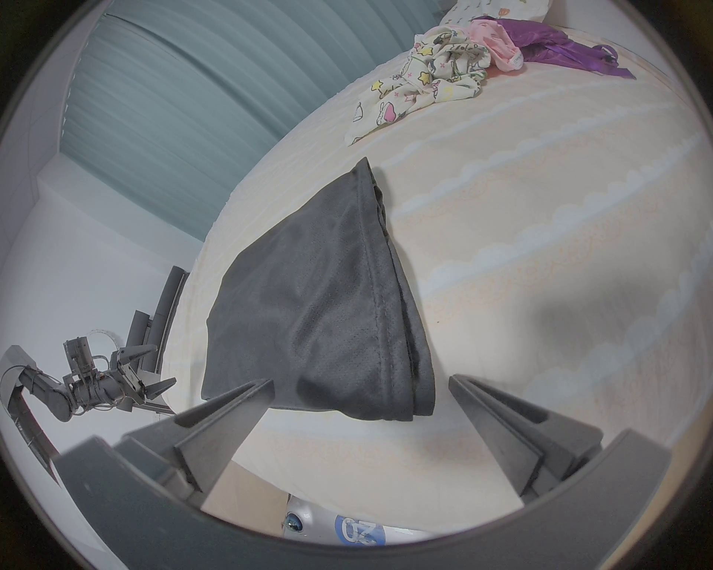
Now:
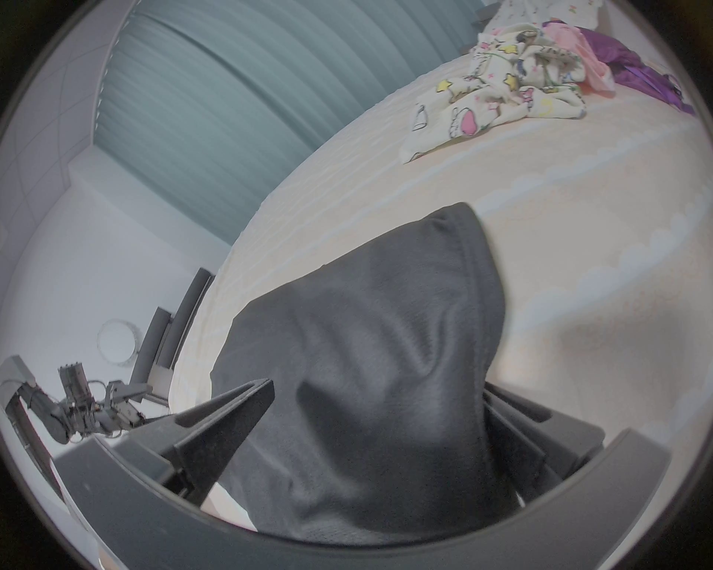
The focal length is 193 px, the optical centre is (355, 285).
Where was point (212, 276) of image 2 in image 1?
[186, 272]
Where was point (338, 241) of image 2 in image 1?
[301, 203]
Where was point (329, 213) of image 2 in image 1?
[294, 188]
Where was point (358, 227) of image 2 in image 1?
[315, 192]
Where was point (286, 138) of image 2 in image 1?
[252, 129]
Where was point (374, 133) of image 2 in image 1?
[331, 122]
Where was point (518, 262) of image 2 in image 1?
[397, 188]
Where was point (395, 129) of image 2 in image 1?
[347, 119]
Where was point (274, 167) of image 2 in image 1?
[241, 158]
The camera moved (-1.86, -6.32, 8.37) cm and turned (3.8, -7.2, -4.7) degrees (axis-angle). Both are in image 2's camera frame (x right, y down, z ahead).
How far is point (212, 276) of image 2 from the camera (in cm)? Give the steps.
Same point in image 1: (186, 272)
Lens distortion: too large to triangulate
Depth by eye ≈ 196.1 cm
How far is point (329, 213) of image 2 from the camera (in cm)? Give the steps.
Same point in image 1: (294, 188)
Lens distortion: too large to triangulate
Depth by eye ≈ 27.2 cm
